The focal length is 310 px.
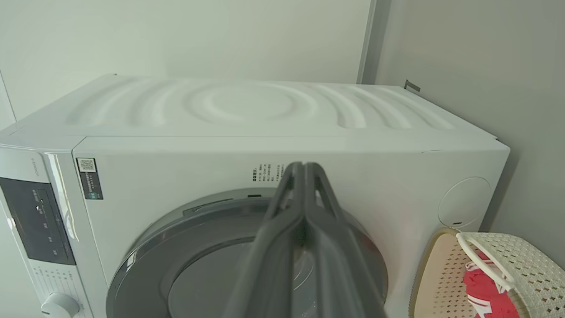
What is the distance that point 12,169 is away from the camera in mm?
312

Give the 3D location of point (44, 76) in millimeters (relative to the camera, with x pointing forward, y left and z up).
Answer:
(699, 552, 192)

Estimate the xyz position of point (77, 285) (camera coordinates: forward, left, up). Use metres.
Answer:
(0.390, 0.256, -0.158)

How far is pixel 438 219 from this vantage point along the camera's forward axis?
0.440 meters

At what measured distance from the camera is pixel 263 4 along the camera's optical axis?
71.2cm

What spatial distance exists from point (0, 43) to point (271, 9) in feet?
2.031

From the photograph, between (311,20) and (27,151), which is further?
(311,20)

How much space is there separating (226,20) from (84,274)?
1.941 feet

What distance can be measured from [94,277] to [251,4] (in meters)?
0.628

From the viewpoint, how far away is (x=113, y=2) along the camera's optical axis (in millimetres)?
655

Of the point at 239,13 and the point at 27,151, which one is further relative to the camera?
the point at 239,13

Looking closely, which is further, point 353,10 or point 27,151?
point 353,10

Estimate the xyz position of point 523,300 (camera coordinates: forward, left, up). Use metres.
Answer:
(0.300, -0.242, -0.142)

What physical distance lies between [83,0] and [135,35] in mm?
124

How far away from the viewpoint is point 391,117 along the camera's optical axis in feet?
1.416

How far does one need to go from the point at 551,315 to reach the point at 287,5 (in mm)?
725

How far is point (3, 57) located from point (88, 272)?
623mm

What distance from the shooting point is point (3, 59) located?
68.0cm

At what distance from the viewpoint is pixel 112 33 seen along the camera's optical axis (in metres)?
0.684

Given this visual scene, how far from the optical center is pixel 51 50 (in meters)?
0.679

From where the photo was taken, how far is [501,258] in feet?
1.130
